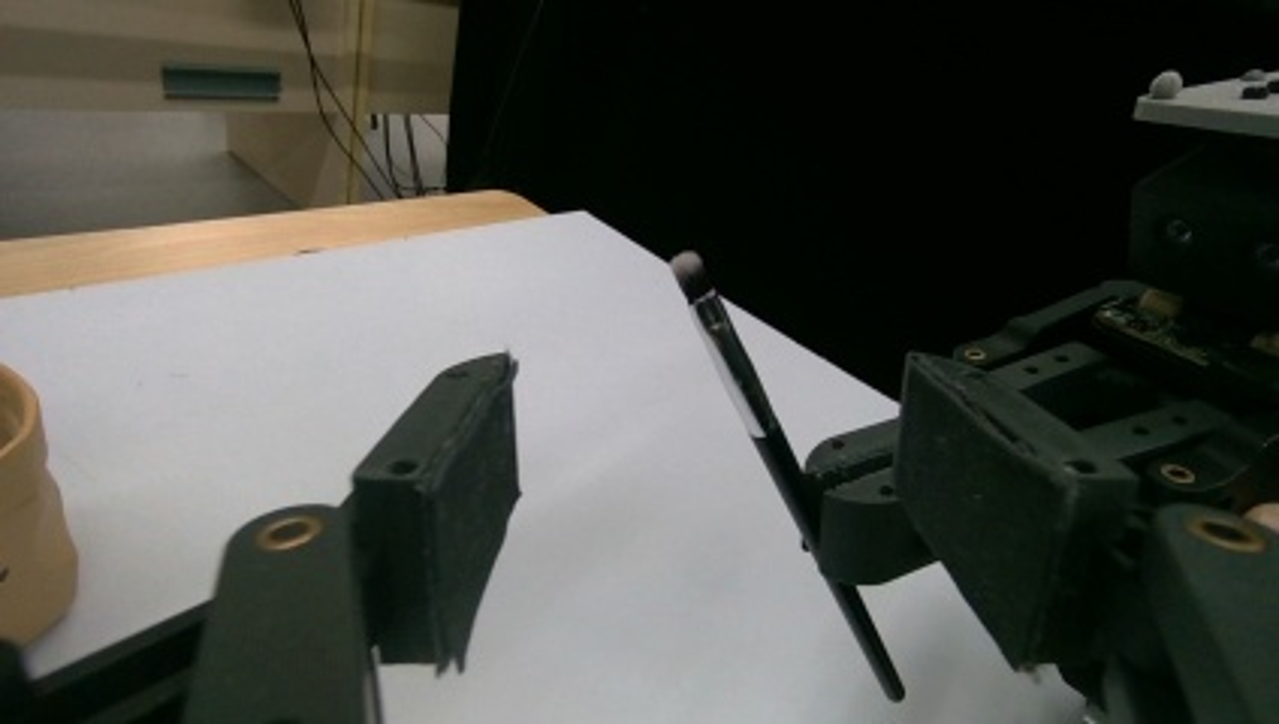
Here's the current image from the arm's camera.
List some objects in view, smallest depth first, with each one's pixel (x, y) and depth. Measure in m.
1. beige cup: [37, 550]; 0.190 m
2. white paper sheet: [653, 568]; 0.301 m

